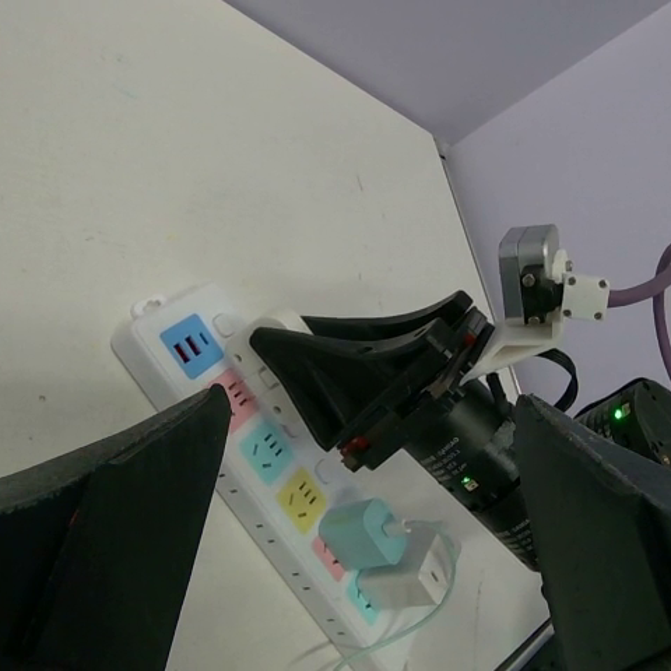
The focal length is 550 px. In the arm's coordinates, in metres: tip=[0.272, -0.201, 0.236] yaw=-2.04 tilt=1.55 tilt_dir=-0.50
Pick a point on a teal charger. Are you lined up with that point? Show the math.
Teal charger: pixel (351, 530)
Where the gripper would land, going straight down: (29, 548)
Offset right in the picture ≈ 0.162 m
Offset up in the picture ≈ 0.039 m
Picture right, in the arm's axes = (cos(yaw), sin(yaw)) = (cos(-2.04), sin(-2.04)) = (-0.452, -0.892)
Picture up, in the arm's axes = (-sin(yaw), cos(yaw)) = (0.892, -0.452)
Move = offset right · picture right + offset up · picture up = 0.162 · (-0.452, -0.892) + 0.039 · (0.892, -0.452) = (-0.038, -0.162) m
Target = tip + move = (0.272, -0.201) + (-0.038, -0.162) = (0.234, -0.363) m
Distance to move = √((-0.038)² + (-0.162)²) = 0.166 m
Lined up (within 0.02 m)? 0.166 ≥ 0.02, so no
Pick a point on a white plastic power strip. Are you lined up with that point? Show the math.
White plastic power strip: pixel (278, 482)
Where the gripper would land, going straight down: (29, 548)
Offset right in the picture ≈ 0.118 m
Offset up in the picture ≈ 0.064 m
Picture right, in the arm's axes = (cos(yaw), sin(yaw)) = (cos(-2.04), sin(-2.04)) = (-0.452, -0.892)
Picture up, in the arm's axes = (-sin(yaw), cos(yaw)) = (0.892, -0.452)
Move = offset right · picture right + offset up · picture up = 0.118 · (-0.452, -0.892) + 0.064 · (0.892, -0.452) = (0.004, -0.134) m
Target = tip + move = (0.272, -0.201) + (0.004, -0.134) = (0.276, -0.335) m
Distance to move = √(0.004² + (-0.134)²) = 0.134 m
Lined up (within 0.02 m)? 0.134 ≥ 0.02, so no
